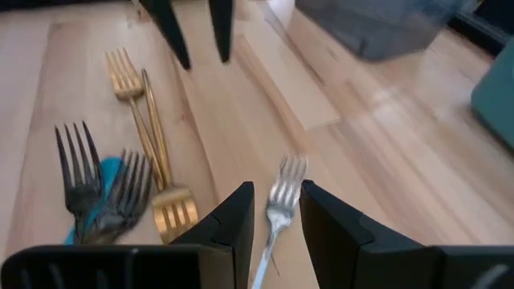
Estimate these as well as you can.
- Would the centre of the photo get closer to the teal handle at (111, 163) if the teal handle at (111, 163) were nudged slightly rightward?
- yes
- To narrow the gap between the teal handle at (111, 163) and the silver fork at (284, 193) by nudging only the silver fork at (284, 193), which side of the silver fork at (284, 193) do you touch, left or right, in the camera's view?
- right
- Compared with the spot now at the image centre, does the teal bin at (493, 91) slip out of the picture earlier or later when the camera turns right?
- later
- Suppose a half-photo thumbnail must exclude the part of the teal bin at (493, 91). Which half, right or left, should it show?
- left
